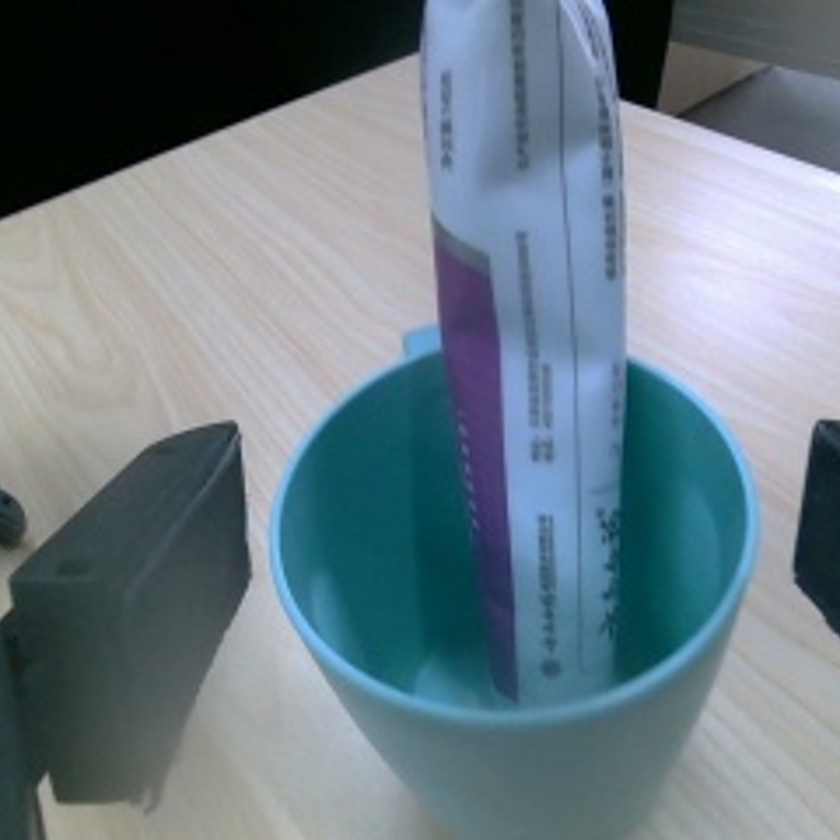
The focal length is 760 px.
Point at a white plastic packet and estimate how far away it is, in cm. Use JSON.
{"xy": [519, 57], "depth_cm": 12.2}
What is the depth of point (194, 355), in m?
0.349
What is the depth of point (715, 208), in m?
0.382
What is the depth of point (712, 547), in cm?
15.0
